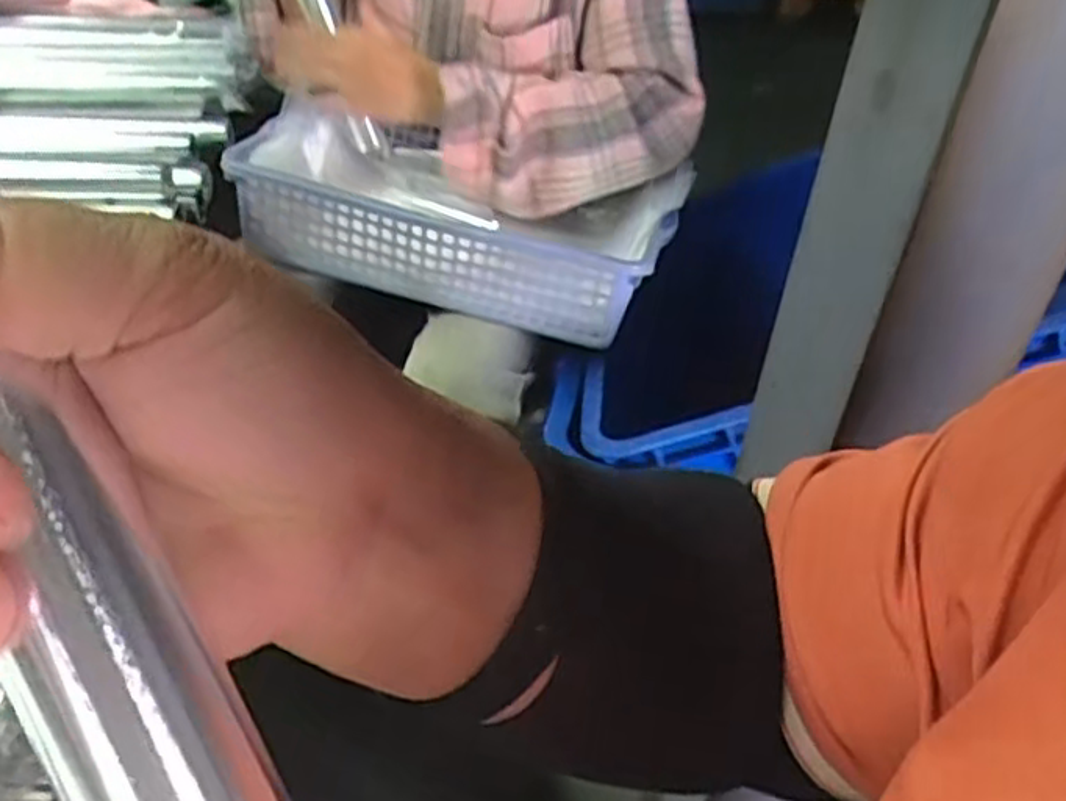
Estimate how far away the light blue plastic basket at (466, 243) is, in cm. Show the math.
Endpoints: (222, 160), (674, 234)
Physical size ≈ 42.2 cm
Apparent size = √((674 − 222)² + (234 − 160)²) = 458 px
Focal length ≈ 920 px
Depth = focal length × physical size ÷ apparent size = 920 × 42.2 ÷ 458 = 84.8 cm
